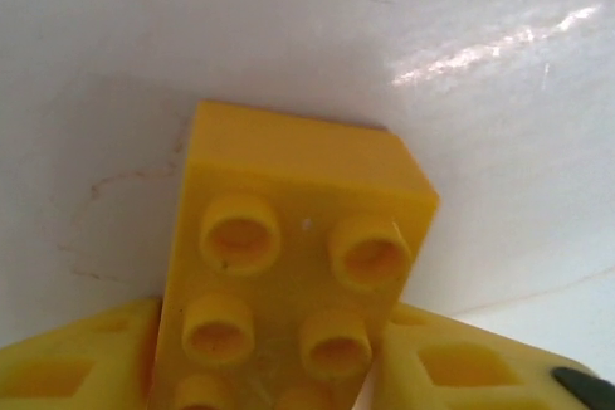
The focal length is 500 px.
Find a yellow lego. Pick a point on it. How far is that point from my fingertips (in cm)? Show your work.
Where the fingertips would meet: at (256, 321), depth: about 9.4 cm
Yellow lego: at (304, 214), depth: about 6.1 cm
Ahead = object depth - fingertip depth = 6.1 - 9.4 = -3.3 cm
Right of the fingertips: about 0.5 cm
Down from the fingertips: about -2.5 cm
Total distance = sqrt(ahead^2 + right^2 + down^2) = sqrt((-3.3)^2 + 0.5^2 + (-2.5)^2) = 4.2 cm
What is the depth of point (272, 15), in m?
0.070
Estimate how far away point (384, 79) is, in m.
0.075
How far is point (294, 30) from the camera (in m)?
0.071
